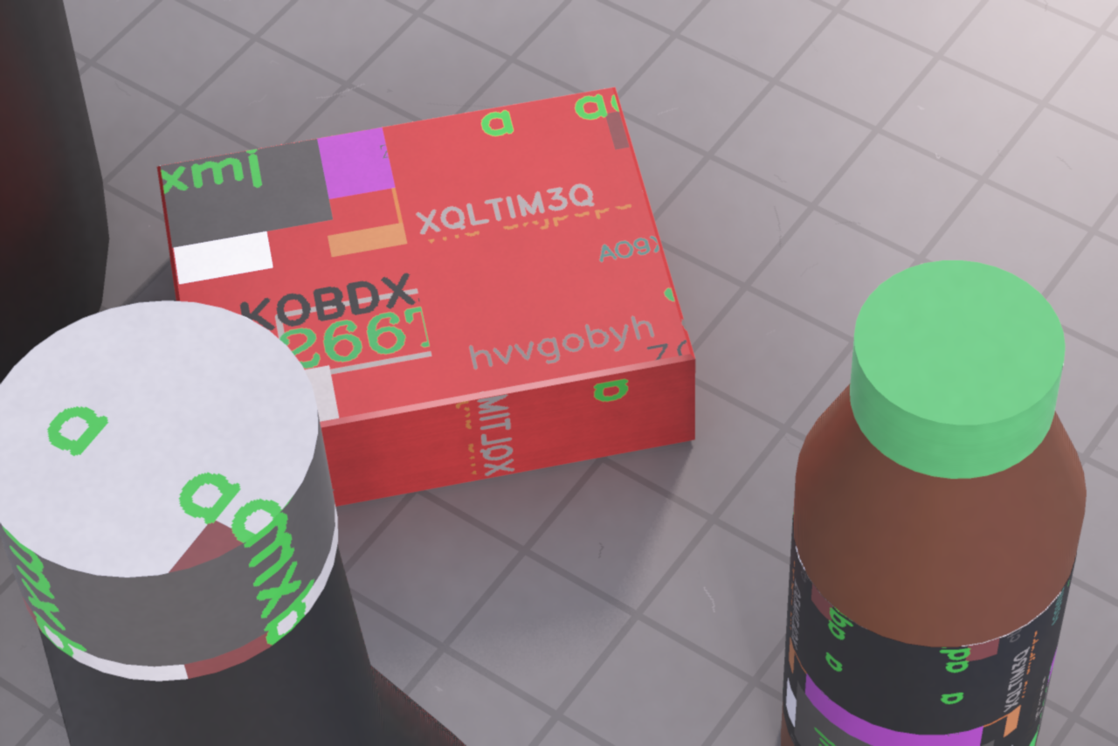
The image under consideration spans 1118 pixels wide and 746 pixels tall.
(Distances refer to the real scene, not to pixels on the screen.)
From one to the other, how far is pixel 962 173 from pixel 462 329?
0.121m

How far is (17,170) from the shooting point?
480mm

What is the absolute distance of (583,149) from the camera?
52.6 centimetres

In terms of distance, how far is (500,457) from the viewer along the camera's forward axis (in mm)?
507

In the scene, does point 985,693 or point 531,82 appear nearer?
point 985,693

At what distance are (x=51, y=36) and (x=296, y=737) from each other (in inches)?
10.55

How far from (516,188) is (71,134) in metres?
0.086

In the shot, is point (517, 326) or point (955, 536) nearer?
point (955, 536)

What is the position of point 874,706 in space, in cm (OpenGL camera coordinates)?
(5.0, -5.3, -42.3)

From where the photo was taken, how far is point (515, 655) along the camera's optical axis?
19.21 inches

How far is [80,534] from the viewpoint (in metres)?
0.228

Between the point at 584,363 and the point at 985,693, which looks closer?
the point at 985,693

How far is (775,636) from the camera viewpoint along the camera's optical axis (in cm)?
48.8

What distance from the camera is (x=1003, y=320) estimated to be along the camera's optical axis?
383 mm

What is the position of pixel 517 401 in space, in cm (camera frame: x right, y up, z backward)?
(-0.8, -0.5, -49.4)

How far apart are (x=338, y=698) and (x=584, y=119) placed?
0.943 feet

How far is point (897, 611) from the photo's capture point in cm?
40.0

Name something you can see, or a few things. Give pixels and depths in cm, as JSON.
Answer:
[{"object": "box", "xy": [451, 289], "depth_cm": 50.6}]
